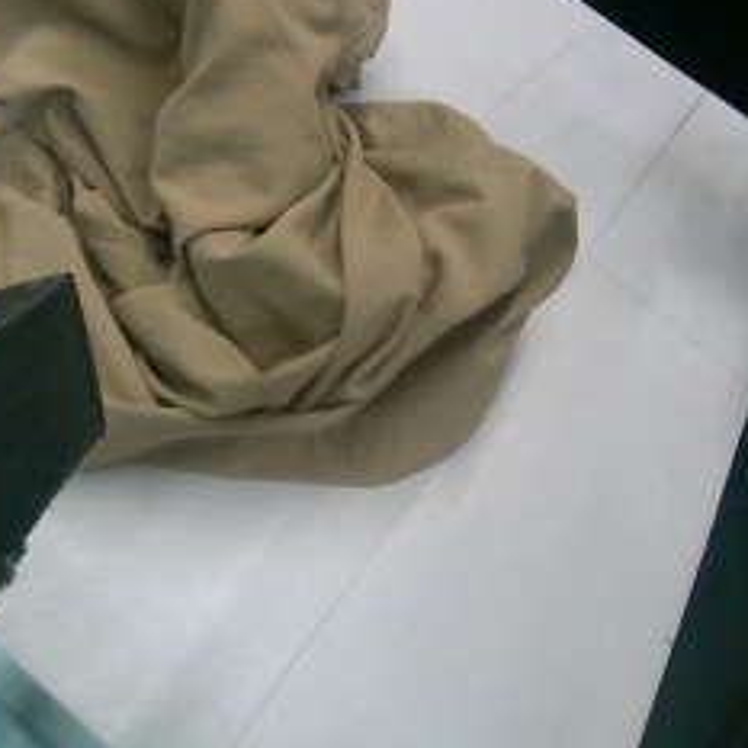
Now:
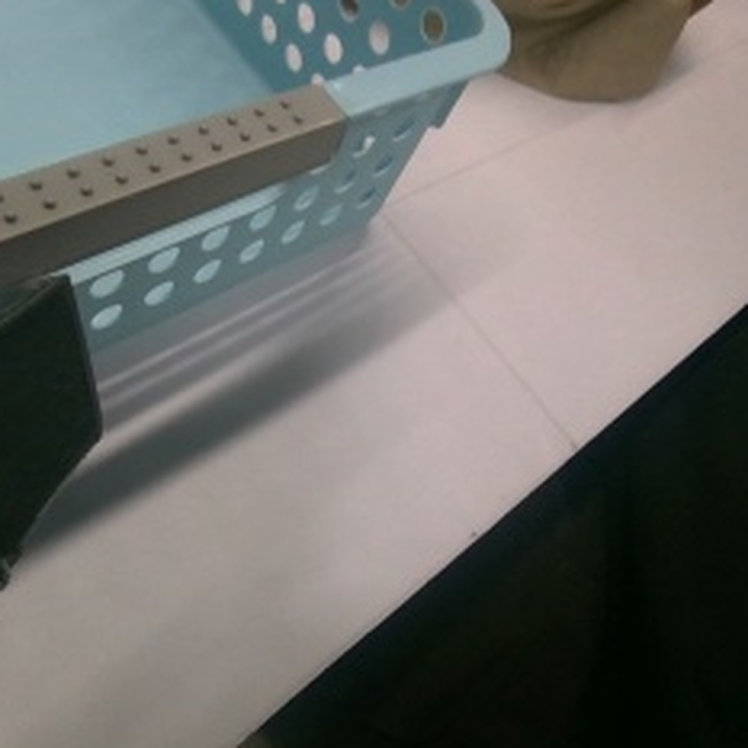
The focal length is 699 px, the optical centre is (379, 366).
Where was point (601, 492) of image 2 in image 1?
out of view
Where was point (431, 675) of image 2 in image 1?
out of view
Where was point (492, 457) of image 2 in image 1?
out of view
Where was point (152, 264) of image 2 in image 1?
out of view
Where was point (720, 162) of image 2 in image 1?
[578, 487]
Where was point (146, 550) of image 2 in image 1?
out of view
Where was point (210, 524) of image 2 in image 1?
out of view
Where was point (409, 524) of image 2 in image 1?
out of view
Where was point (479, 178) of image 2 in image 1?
[292, 700]
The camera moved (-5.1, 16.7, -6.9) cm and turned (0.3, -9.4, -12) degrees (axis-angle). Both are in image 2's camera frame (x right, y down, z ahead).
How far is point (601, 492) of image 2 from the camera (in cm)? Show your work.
Match in image 1: out of view, so can't triangulate
Depth: about 22.3 cm
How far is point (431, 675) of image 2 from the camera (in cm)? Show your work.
Match in image 1: out of view, so can't triangulate
Depth: about 18.1 cm
